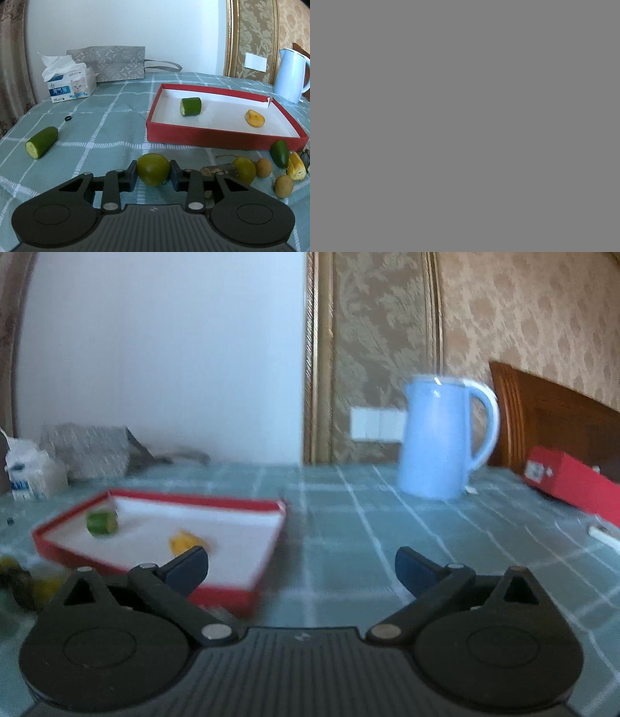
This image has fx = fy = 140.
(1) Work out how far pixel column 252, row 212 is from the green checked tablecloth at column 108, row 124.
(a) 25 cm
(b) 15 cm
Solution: (a) 25 cm
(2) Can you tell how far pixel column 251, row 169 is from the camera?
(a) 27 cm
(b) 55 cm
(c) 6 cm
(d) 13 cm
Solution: (d) 13 cm
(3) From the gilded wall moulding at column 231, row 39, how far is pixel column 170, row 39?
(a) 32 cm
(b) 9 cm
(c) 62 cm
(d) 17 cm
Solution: (a) 32 cm
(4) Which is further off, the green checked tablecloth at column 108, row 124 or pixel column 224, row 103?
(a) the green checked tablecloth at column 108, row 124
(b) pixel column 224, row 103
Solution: (b) pixel column 224, row 103
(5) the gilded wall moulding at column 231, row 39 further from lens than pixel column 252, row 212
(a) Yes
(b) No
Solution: (a) Yes
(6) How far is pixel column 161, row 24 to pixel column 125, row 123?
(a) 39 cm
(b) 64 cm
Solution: (b) 64 cm
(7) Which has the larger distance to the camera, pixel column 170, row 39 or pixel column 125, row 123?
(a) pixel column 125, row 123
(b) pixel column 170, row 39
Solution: (b) pixel column 170, row 39
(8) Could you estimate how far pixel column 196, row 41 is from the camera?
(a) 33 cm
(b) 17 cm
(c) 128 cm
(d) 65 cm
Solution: (d) 65 cm
